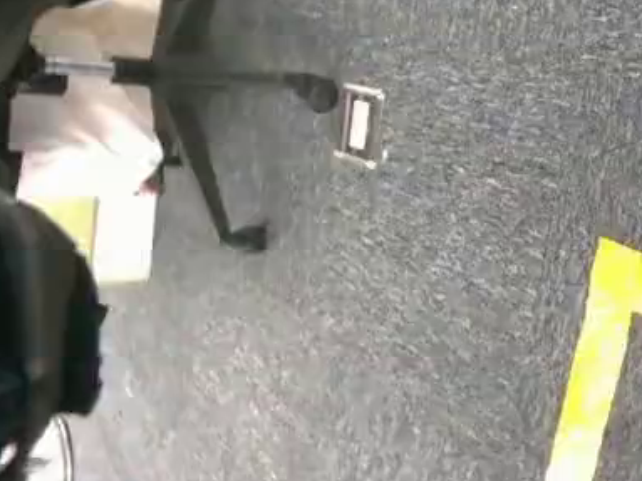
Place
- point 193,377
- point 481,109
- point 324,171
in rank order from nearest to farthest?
1. point 481,109
2. point 324,171
3. point 193,377

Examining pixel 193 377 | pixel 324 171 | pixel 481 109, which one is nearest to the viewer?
pixel 481 109

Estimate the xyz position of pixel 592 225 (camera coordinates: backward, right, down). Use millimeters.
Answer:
(-609, 241, -12)

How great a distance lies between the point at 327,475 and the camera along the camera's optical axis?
1.030m

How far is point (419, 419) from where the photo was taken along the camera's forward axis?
843 mm

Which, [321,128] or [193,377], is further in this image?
[193,377]

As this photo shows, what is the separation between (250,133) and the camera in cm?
117.4

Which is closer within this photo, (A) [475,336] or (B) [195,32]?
(A) [475,336]

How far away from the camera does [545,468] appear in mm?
678

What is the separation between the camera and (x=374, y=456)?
930 mm

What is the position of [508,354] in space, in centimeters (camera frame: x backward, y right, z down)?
(-71.0, 18.9, 11.6)

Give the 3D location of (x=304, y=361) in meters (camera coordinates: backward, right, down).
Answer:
(-1.069, -0.018, 0.172)

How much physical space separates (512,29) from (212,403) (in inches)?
35.57

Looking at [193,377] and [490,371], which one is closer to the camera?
[490,371]

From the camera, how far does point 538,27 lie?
2.137ft

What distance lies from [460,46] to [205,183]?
64.0 cm

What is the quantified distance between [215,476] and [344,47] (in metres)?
0.806

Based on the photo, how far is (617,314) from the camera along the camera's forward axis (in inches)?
23.27

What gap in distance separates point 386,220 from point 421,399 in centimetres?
21.6

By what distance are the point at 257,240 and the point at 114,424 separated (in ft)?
2.741

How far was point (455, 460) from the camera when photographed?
2.605ft

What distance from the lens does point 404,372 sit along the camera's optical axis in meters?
0.863

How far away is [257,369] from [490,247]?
0.576 m
